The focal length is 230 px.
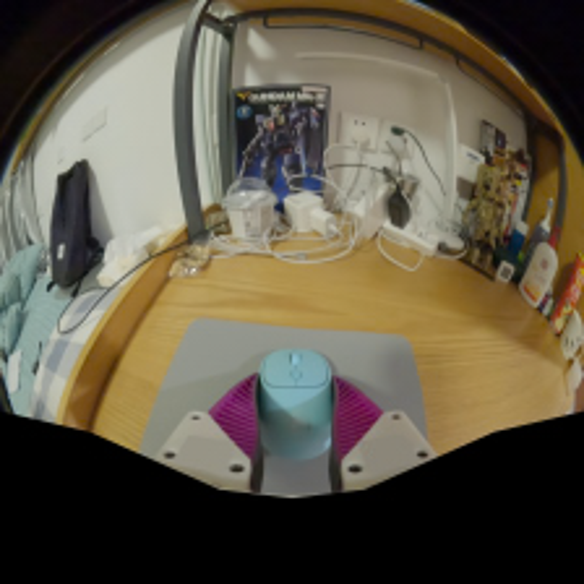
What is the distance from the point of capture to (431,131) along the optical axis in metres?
0.354

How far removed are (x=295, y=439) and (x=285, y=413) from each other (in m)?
0.026

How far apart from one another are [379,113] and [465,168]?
0.785 ft

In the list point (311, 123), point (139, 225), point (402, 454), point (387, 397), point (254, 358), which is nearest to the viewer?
point (402, 454)

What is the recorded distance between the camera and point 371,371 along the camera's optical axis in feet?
0.700

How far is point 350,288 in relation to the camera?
31.5 centimetres

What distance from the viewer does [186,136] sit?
0.851 ft

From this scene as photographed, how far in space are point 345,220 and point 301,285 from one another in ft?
0.857

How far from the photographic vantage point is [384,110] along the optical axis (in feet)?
1.155

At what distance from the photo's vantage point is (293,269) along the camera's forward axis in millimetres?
346

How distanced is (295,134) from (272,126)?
0.049 metres

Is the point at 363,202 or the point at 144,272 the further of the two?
the point at 363,202

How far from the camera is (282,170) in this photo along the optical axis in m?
0.420

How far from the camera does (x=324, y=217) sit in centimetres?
38.8

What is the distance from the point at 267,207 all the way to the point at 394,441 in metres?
0.371

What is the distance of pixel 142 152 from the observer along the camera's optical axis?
0.460m

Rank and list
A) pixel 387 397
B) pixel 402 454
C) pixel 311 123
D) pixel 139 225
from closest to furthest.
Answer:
pixel 402 454
pixel 387 397
pixel 311 123
pixel 139 225

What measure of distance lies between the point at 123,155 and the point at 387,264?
796 mm

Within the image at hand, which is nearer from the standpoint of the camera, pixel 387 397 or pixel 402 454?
pixel 402 454

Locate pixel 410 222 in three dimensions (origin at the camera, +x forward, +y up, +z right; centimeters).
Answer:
(39.4, 13.5, 23.4)

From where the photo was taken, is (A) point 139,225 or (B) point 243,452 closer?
(B) point 243,452

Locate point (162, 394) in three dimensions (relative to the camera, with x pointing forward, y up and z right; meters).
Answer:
(0.185, -0.105, -0.131)

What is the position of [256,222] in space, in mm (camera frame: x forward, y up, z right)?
(370, 115, -60)
